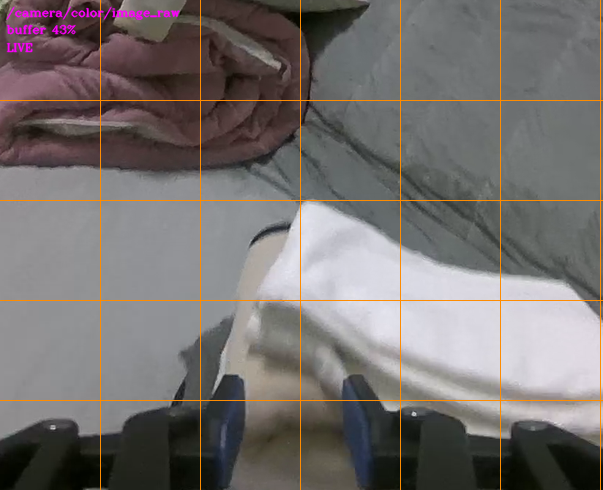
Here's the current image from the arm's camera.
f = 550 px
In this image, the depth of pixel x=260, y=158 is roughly 93.9 centimeters.
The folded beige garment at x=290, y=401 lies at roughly 22.4 centimeters from the camera.
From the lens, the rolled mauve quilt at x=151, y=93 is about 77.4 centimeters away.
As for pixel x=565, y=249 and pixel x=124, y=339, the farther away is pixel x=565, y=249.
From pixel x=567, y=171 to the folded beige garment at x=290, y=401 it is 47.0 centimeters.
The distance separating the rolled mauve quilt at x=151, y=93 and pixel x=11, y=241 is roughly 34.3 centimeters.
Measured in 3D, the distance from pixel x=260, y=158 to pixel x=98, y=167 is 29.2 centimeters.
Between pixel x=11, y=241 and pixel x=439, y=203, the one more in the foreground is pixel x=11, y=241.
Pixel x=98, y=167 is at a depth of 75.9 centimeters.
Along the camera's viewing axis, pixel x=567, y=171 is 55.3 centimeters out.
